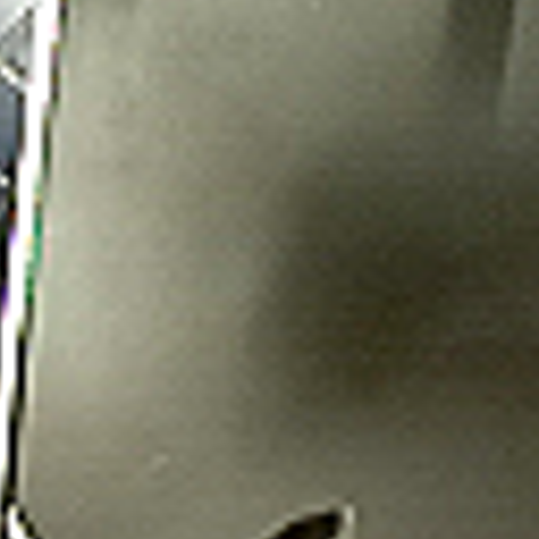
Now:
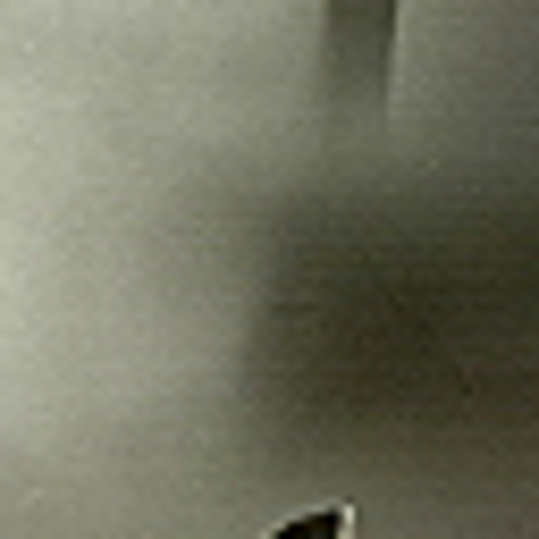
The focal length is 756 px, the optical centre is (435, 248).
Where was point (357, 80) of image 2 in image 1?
[471, 82]
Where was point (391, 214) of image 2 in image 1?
[495, 211]
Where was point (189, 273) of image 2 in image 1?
[308, 259]
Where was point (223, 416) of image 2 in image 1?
[332, 394]
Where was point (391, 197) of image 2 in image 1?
[496, 195]
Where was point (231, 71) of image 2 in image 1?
[356, 71]
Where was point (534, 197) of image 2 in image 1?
out of view
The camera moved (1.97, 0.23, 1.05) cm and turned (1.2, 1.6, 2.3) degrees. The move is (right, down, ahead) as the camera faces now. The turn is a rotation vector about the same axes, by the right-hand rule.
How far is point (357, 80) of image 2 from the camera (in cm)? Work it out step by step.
Match in image 1: (471, 82)
Lens distortion: small
Corrected for the turn = (471, 82) rotated by (-1.2, -1.6, -2.3) degrees = (443, 98)
Parallax in x = 443 - 357 = 86 px
Pixels from centre = 443 - 435 = 8 px
Depth = (focal length * move right - pixels from centre * move ahead) / parallax = (756 * 1.97 - 8 * 1.05) / 86 = (1489.32 - 8.4) / 86 = 1480.92 / 86 = 17.2 cm
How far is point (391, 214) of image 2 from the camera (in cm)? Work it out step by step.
Match in image 1: (495, 211)
Lens distortion: small
Corrected for the turn = (495, 211) rotated by (-1.2, -1.6, -2.3) degrees = (473, 225)
Parallax in x = 473 - 391 = 82 px
Pixels from centre = 473 - 435 = 38 px
Depth = (focal length * move right - pixels from centre * move ahead) / parallax = (756 * 1.97 - 38 * 1.05) / 82 = (1489.32 - 39.9) / 82 = 1449.42 / 82 = 17.7 cm
